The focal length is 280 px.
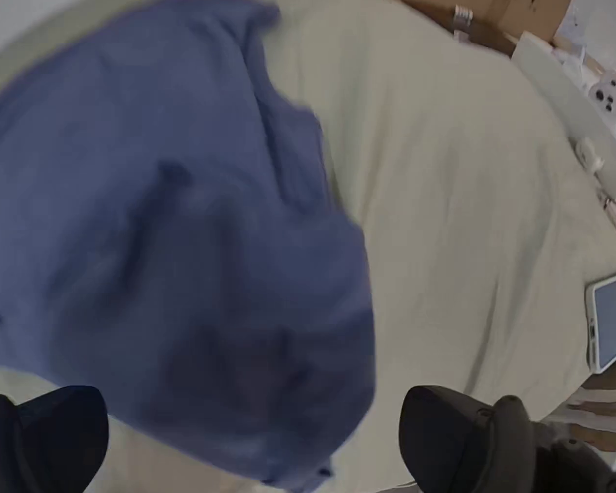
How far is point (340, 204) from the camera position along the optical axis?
145 millimetres

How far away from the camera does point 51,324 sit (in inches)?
4.19

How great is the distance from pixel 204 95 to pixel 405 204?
140 mm

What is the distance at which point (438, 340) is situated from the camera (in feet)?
0.438

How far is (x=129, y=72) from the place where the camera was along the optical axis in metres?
0.144

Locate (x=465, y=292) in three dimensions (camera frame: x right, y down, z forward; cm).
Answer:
(8.8, 2.3, 13.8)

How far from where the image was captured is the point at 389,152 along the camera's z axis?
0.157 metres

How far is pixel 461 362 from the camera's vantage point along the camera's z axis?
131 millimetres

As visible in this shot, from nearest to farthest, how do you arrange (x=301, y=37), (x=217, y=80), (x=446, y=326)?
1. (x=446, y=326)
2. (x=217, y=80)
3. (x=301, y=37)

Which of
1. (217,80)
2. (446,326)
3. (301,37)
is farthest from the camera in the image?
(301,37)

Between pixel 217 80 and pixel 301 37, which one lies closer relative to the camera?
pixel 217 80

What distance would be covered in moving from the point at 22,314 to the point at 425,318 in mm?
234

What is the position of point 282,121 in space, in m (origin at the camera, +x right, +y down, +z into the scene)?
(-0.013, -0.076, 0.159)

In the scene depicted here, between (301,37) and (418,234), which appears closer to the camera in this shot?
(418,234)

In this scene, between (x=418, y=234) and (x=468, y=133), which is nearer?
(x=418, y=234)

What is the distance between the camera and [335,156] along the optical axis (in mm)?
151

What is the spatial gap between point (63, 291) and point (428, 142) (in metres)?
0.243

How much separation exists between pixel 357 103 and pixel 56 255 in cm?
21.4

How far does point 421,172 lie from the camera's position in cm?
15.5

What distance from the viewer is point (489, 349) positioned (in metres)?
0.131

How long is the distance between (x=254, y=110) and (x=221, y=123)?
0.073 ft

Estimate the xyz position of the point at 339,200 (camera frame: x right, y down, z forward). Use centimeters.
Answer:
(1.7, -2.4, 14.5)

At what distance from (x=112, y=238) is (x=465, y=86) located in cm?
30.1
